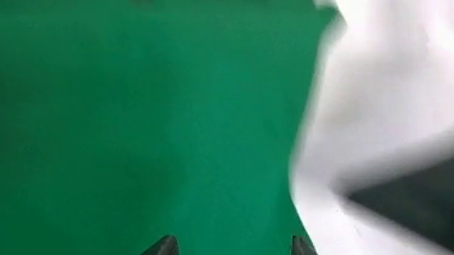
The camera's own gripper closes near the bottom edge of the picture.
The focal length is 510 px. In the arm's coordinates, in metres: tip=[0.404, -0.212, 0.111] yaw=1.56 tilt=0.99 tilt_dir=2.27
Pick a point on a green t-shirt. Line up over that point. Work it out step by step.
Green t-shirt: pixel (72, 108)
Going straight down, the gripper lands at: (69, 184)
Error right in the image ≈ 0.004 m
Error up in the image ≈ 0.031 m
Image right, in the arm's axes = (cos(yaw), sin(yaw)) = (cos(1.56), sin(1.56)) = (0.011, 1.000)
Image up, in the arm's axes = (-sin(yaw), cos(yaw)) = (-1.000, 0.011)
Move = error right × image right + error up × image up = 0.004 × (0.011, 1.000) + 0.031 × (-1.000, 0.011) = (-0.031, 0.004) m
Target = tip + move = (0.404, -0.212) + (-0.031, 0.004) = (0.373, -0.208) m
Length of the move = √((-0.031)² + 0.004²) = 0.031 m
Already lined up (within 0.02 m)? 0.031 ≥ 0.02, so no
